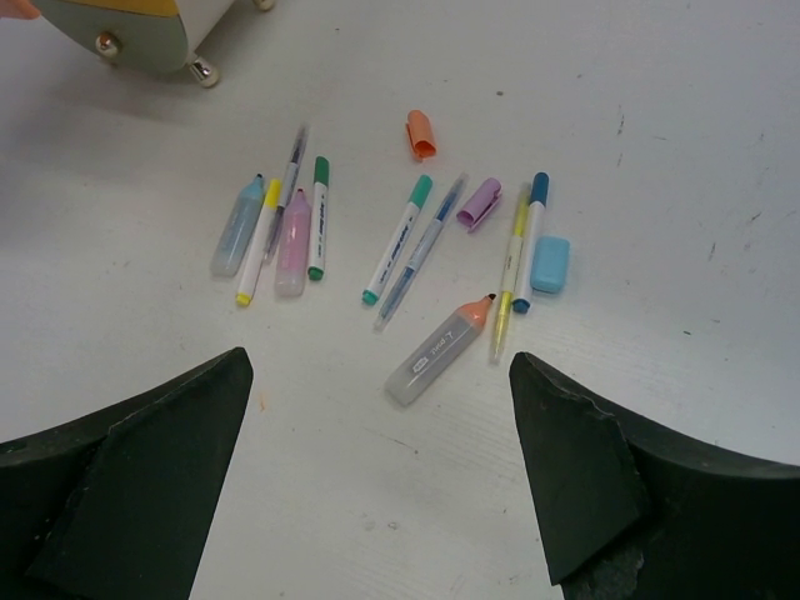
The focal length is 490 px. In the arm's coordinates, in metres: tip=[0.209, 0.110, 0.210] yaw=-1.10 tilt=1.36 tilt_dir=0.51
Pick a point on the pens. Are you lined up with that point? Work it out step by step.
Pens: pixel (398, 244)
Going straight down, the gripper lands at: (445, 465)
Offset right in the image ≈ -0.032 m
Offset up in the image ≈ 0.171 m
Image right, in the arm's axes = (cos(yaw), sin(yaw)) = (cos(-1.10), sin(-1.10)) = (0.454, -0.891)
Image up, in the arm's axes = (-sin(yaw), cos(yaw)) = (0.891, 0.454)
Move = offset right · image right + offset up · image up = -0.032 · (0.454, -0.891) + 0.171 · (0.891, 0.454) = (0.138, 0.106) m
New position = tip + move = (0.209, 0.110) + (0.138, 0.106) = (0.347, 0.216) m
Distance to move = √(0.138² + 0.106²) = 0.174 m
Lined up (within 0.02 m)? 0.174 ≥ 0.02, so no
